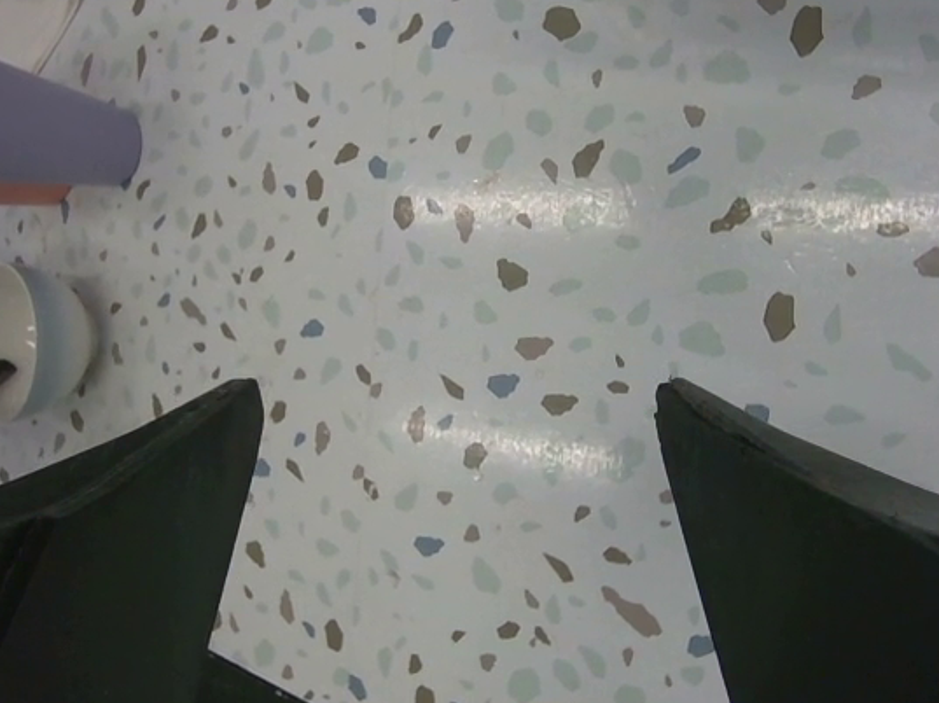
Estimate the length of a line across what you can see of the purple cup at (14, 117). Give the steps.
True span ≈ 7.6 cm
Endpoints: (10, 185), (18, 68)
Span in the image = √((18 − 10)² + (185 − 68)²) = 117 px
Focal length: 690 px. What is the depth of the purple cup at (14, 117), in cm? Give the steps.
Distance = focal length × true span / span in the image = 690 × 7.6 / 117 = 44.8 cm
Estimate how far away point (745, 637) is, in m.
0.102
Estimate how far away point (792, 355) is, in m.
0.284
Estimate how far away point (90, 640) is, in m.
0.082
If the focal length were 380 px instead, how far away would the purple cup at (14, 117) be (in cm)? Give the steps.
Distance = focal length × true span / span in the image = 380 × 7.6 / 117 = 24.7 cm
